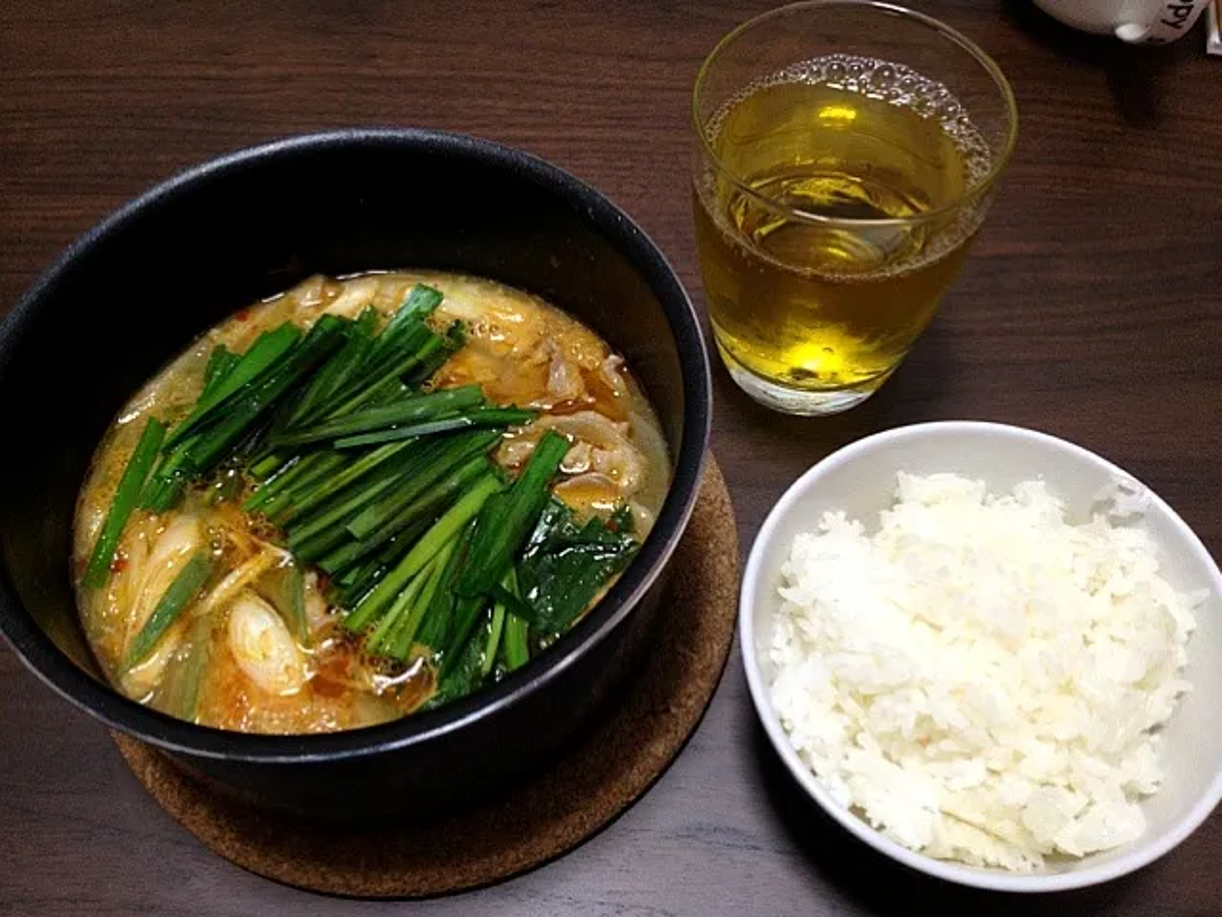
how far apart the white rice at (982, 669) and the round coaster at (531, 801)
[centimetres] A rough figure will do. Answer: 13
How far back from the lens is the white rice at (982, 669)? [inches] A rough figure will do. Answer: 20
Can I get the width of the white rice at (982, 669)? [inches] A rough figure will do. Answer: 4
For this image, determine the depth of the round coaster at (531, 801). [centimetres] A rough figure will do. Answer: 52
